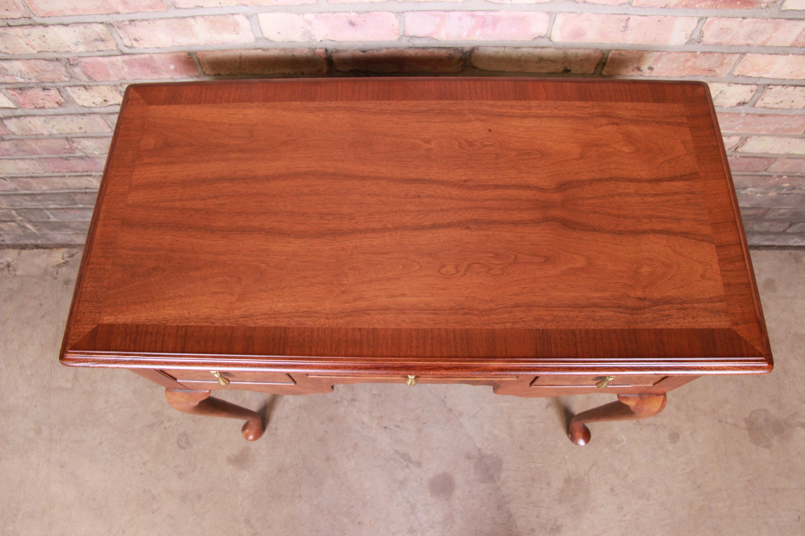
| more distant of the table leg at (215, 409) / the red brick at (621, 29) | The table leg. |
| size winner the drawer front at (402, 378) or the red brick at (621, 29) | The drawer front. |
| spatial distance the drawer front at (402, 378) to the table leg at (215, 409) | 417 millimeters. |
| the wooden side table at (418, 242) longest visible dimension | 858 millimeters. |
